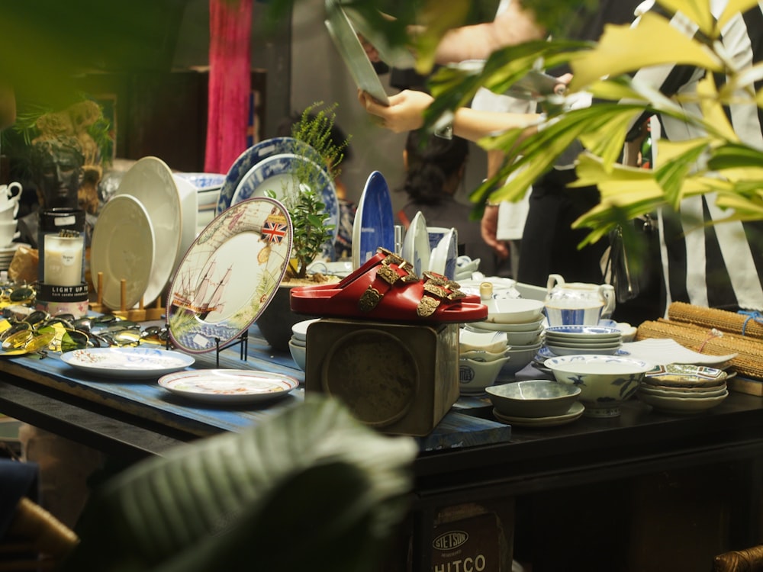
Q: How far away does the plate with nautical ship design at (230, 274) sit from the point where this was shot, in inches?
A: 85.4in
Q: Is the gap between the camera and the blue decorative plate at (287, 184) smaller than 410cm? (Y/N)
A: Y
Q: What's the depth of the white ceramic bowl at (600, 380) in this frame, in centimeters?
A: 192.3cm
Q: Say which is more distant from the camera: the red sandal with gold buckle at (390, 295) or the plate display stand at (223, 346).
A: the plate display stand
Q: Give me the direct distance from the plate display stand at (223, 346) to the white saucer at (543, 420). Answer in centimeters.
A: 52.9cm
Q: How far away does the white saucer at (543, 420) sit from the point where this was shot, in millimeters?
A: 1864mm
